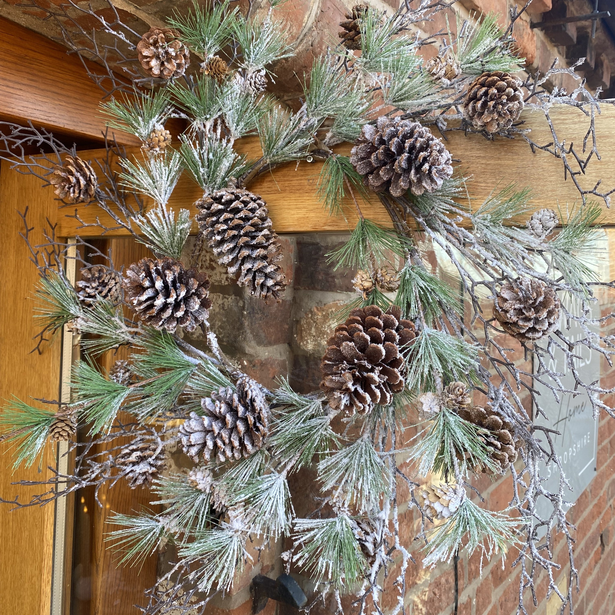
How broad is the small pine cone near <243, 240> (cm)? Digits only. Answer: 5.8
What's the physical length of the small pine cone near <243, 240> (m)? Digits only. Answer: 0.115
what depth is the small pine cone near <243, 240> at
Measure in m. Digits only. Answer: 0.576
